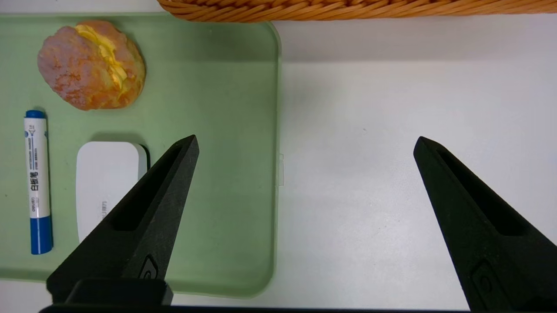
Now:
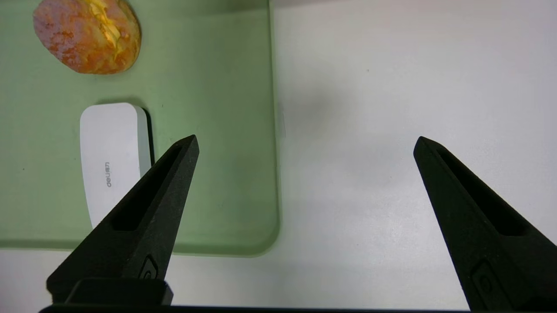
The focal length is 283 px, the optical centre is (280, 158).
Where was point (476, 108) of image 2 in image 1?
hidden
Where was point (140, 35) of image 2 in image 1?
[145, 74]
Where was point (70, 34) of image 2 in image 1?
[77, 77]
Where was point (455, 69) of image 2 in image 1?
[443, 136]
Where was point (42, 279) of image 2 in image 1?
[18, 309]
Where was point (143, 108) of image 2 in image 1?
[143, 146]
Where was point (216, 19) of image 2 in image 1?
[223, 66]
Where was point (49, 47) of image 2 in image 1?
[54, 86]
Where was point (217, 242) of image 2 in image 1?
[210, 280]
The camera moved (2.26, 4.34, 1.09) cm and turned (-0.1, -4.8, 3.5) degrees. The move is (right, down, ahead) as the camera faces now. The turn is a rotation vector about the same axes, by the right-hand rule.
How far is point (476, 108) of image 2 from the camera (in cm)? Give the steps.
Same point in image 1: hidden, so can't triangulate
Depth by eye ≈ 23.2 cm
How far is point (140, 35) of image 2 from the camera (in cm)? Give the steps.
Same point in image 1: (145, 74)
Lens distortion: small
Corrected for the turn = (145, 74) rotated by (0.1, 4.8, -3.5) degrees = (168, 84)
Parallax in y = 84 − 35 = 49 px
Pixels from centre = 84 − 158 = -74 px
Depth = (focal length × move down − pixels from centre × move ahead) / parallax = (283 × 4.34 − (-74) × 1.09) / 49 = (1228.22 − (-80.66)) / 49 = 1308.88 / 49 = 26.7 cm
